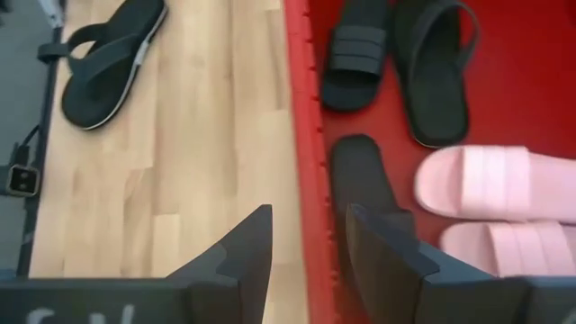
> Which of point (376, 193) and point (126, 121) is the camera farther from?
Point (126, 121)
> Point (215, 25) closer than point (233, 218)?
No
> is point (157, 182) closer than 200 mm to the camera
No
> What's the depth to point (487, 35)?
460 mm
> Between point (126, 121) and point (219, 121), how far is it?
167 mm
> Tell me how far into the scene point (219, 121) sits, measured from the camera.
492 mm
> Find the distance between point (487, 35) and point (215, 25).
464 mm
> Distance between point (233, 218) and point (157, 182) please
141 mm
